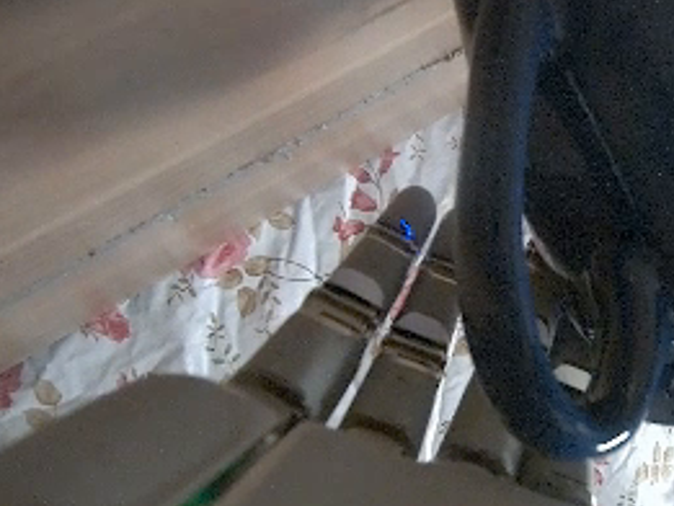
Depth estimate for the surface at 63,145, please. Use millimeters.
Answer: The camera is 183 millimeters from the surface at 63,145.
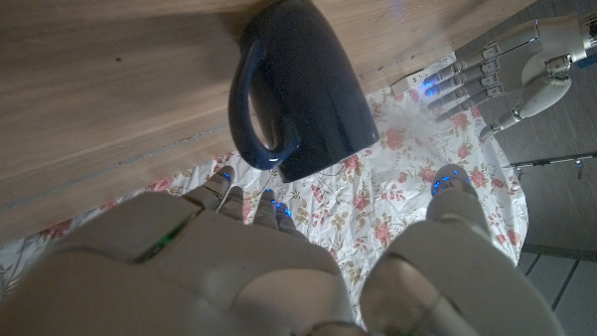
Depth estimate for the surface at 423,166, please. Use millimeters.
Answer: The camera is 786 millimeters from the surface at 423,166.
